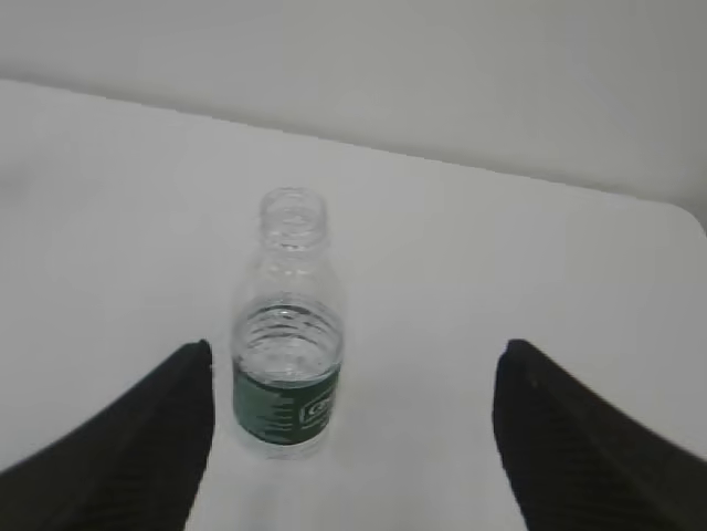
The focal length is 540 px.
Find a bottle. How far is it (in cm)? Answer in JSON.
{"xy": [288, 326], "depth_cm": 26.8}
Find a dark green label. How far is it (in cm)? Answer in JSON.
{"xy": [281, 415], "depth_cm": 29.4}
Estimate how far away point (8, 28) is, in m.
0.593
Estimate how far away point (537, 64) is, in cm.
53.5
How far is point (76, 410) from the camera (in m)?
0.334
